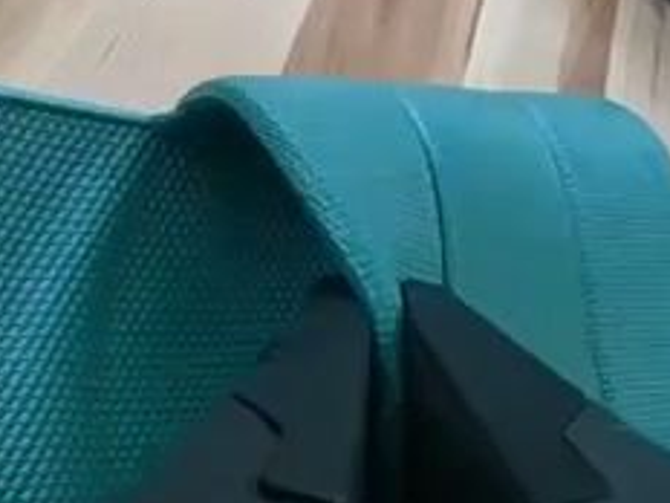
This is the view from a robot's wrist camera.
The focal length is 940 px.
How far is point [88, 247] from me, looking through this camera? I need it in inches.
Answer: About 5.3 in.
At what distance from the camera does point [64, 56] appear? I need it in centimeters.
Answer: About 19.5 cm.
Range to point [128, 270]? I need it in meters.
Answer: About 0.138 m.
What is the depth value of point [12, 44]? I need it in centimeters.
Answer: About 18.9 cm.
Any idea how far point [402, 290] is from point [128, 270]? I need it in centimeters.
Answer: About 5.2 cm.
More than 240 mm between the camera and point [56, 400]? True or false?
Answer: False.
